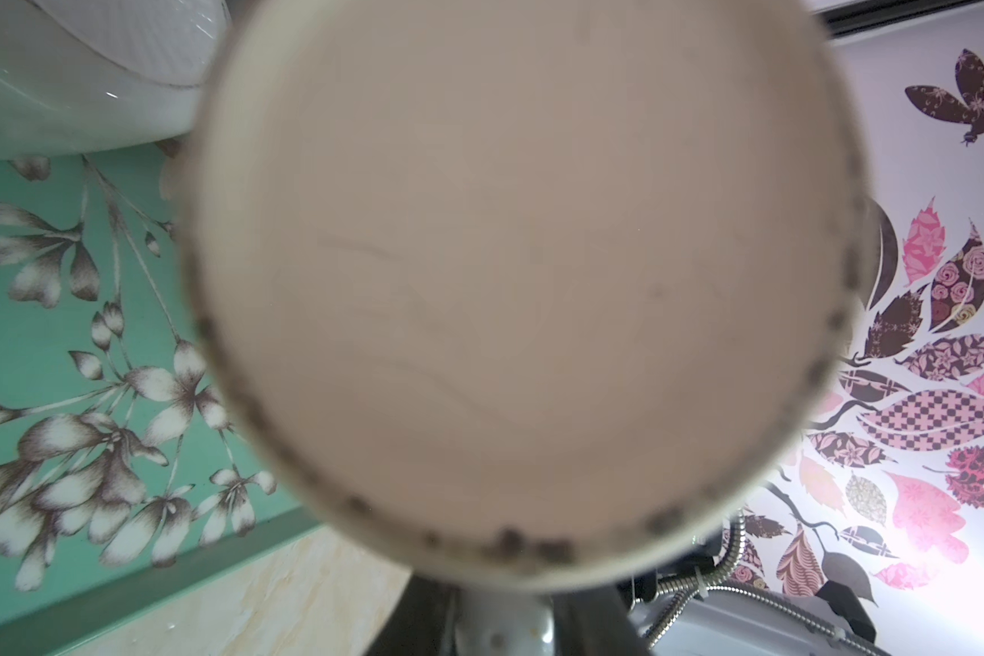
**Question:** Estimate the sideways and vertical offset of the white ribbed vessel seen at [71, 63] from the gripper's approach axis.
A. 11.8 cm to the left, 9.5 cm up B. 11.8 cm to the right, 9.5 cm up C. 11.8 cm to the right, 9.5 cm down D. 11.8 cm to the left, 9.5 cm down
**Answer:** A

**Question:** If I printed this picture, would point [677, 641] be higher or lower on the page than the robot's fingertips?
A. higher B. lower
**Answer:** B

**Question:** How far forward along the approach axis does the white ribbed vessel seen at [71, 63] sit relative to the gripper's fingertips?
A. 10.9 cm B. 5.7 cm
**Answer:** B

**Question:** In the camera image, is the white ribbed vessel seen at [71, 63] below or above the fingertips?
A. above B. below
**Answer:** A

